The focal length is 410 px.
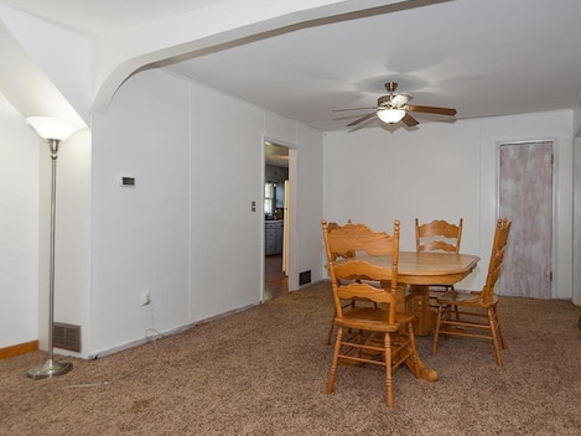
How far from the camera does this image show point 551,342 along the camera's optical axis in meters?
3.22

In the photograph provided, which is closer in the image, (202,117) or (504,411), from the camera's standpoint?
(504,411)

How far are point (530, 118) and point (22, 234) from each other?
561 centimetres

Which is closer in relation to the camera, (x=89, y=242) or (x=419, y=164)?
(x=89, y=242)

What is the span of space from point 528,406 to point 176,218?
312cm

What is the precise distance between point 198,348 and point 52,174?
1.68m

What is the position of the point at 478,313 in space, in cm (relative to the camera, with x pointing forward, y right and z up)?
(411, 198, -100)

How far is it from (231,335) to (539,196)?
4.15 metres

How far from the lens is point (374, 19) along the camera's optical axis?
2672 millimetres

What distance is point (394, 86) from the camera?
3.86 metres

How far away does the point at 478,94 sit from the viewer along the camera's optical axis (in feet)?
13.9

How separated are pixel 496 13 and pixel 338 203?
3989 millimetres

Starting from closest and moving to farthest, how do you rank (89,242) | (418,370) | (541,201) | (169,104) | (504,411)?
(504,411), (418,370), (89,242), (169,104), (541,201)

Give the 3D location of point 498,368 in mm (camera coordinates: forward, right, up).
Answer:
(2706, 1445, -1043)

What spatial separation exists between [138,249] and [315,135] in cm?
348

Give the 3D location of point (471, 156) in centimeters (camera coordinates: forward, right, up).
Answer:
(532, 245, 83)

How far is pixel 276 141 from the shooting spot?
5290 millimetres

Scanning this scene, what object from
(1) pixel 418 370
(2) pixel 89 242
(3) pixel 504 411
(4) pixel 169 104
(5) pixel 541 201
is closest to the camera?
(3) pixel 504 411

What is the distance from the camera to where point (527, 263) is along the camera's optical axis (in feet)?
16.6

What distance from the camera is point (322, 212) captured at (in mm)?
6397

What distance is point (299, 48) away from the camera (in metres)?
3.22

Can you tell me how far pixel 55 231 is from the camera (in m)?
3.27

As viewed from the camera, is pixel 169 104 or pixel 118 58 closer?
pixel 118 58
